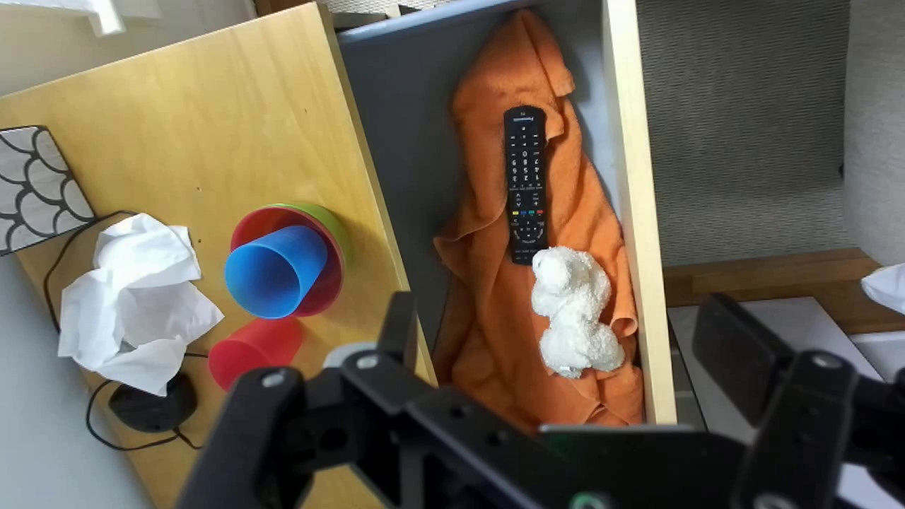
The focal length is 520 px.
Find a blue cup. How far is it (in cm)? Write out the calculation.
Location: (271, 267)
Edge pixels: (231, 294), (327, 254)
Span in pixels = √((327 − 231)² + (294 − 254)²) = 104 px
True span ≈ 9.5 cm
Distance = focal length × true span / span in pixels = 520 × 9.5 / 104 = 47.5 cm
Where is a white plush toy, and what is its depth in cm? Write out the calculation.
Location: (570, 294)
Edge pixels: (560, 247), (585, 367)
Span in pixels = √((585 − 560)² + (367 − 247)²) = 123 px
True span ≈ 15.7 cm
Distance = focal length × true span / span in pixels = 520 × 15.7 / 123 = 66.4 cm
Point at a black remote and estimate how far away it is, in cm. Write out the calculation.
Location: (523, 119)
Edge pixels: (524, 106), (527, 264)
Span in pixels = √((527 − 524)² + (264 − 106)²) = 158 px
True span ≈ 20.9 cm
Distance = focal length × true span / span in pixels = 520 × 20.9 / 158 = 68.8 cm
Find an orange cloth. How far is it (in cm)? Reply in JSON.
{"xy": [491, 329], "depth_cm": 77.7}
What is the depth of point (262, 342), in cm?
53.2
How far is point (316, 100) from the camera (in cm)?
50.1
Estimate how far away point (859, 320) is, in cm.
122.0
